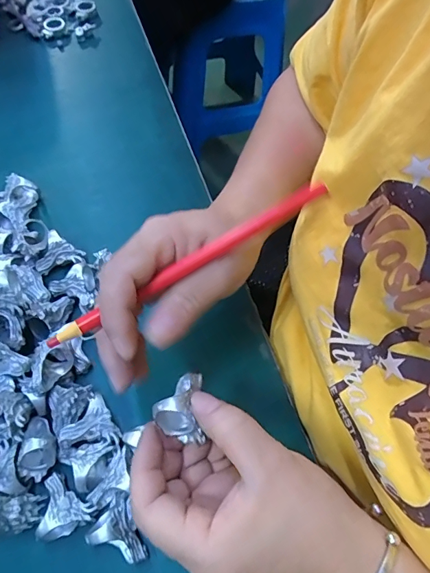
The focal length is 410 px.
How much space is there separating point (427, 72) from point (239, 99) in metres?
1.403

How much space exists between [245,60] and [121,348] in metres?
1.397

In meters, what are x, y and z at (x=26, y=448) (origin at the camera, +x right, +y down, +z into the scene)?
(-0.120, 0.103, 0.259)

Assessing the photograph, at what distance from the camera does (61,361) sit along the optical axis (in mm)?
301

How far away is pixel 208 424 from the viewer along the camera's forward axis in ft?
0.655

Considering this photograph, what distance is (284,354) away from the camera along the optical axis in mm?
320

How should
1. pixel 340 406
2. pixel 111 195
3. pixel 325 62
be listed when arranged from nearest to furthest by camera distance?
pixel 340 406 < pixel 325 62 < pixel 111 195

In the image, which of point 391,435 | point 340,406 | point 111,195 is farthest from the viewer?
point 111,195

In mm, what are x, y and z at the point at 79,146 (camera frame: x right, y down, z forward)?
(-142, -146, 426)

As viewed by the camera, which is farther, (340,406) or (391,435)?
(340,406)

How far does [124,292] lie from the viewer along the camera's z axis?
7.89 inches

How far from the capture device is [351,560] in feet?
0.586

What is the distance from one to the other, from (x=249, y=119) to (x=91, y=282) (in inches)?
38.65

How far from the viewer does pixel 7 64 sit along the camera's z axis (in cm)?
47.1

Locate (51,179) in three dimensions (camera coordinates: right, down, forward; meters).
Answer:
(-0.164, -0.107, 0.409)

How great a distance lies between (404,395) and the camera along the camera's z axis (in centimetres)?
19.4

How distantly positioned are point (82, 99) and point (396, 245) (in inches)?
15.51

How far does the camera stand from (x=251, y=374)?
314mm

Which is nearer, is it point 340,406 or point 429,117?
point 429,117

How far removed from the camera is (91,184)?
405 mm

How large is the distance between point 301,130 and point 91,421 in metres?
0.257

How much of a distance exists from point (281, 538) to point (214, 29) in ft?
3.364

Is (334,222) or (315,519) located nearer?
(315,519)
